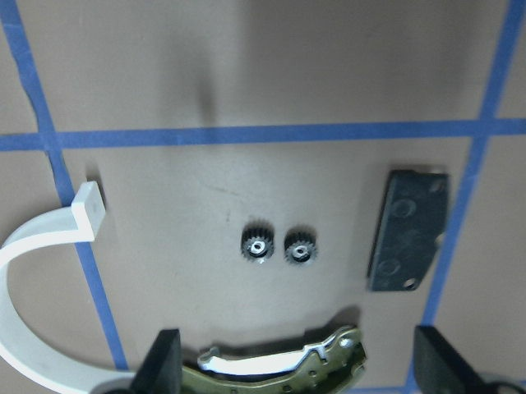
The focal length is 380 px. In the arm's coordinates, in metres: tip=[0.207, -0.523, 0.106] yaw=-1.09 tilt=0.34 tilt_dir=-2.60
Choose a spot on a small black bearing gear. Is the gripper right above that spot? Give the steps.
Small black bearing gear: pixel (256, 240)
Going straight down, the gripper lands at: (281, 224)
Gap right in the image ≈ -0.016 m
Gap up in the image ≈ -0.006 m
Image right, in the arm's axes = (cos(yaw), sin(yaw)) = (cos(-1.09), sin(-1.09)) = (0.462, -0.887)
Image up, in the arm's axes = (-sin(yaw), cos(yaw)) = (0.887, 0.462)
Move = gap right × image right + gap up × image up = -0.016 × (0.462, -0.887) + (-0.006) × (0.887, 0.462) = (-0.013, 0.011) m
Target = tip + move = (0.207, -0.523) + (-0.013, 0.011) = (0.194, -0.512) m
Distance to move = √((-0.013)² + 0.011²) = 0.017 m
Lined up (within 0.02 m)? 0.017 < 0.02, so yes
